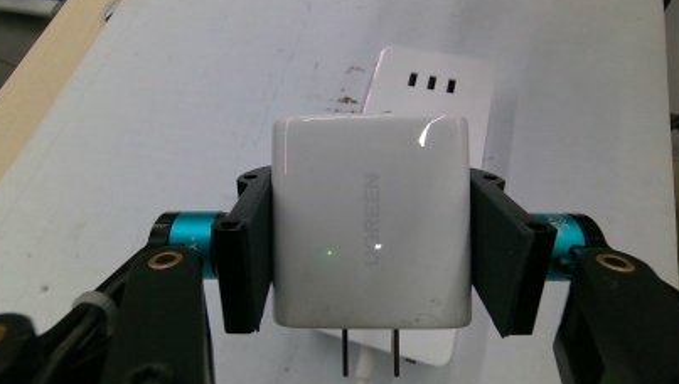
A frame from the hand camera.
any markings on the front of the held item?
Yes, it has UGREEN printed in faint grey letters running sideways up its face.

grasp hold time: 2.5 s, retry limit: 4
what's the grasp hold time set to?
The grasp hold time is 2.5 s.

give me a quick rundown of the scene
A two-jaw gripper with black fingers and teal joint parts is holding a white plug-in charger with its two prongs pointing toward the bottom of the image. Behind it, a white power strip lies on a pale, slightly scuffed tabletop. A strip of light wood shows at the upper left.

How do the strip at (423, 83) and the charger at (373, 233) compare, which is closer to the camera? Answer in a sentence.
Checking the strip at (423, 83) against the charger at (373, 233), the one with less depth is the charger.

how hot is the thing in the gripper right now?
can't tell from a photo

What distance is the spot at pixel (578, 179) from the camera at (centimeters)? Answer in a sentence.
The spot at pixel (578, 179) is at a depth of 26.1 centimeters.

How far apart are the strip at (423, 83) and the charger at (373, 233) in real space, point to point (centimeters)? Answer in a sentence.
The vector from the strip at (423, 83) to the charger at (373, 233) has a length of 21.2 centimeters.

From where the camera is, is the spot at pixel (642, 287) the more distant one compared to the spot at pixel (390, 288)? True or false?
False.

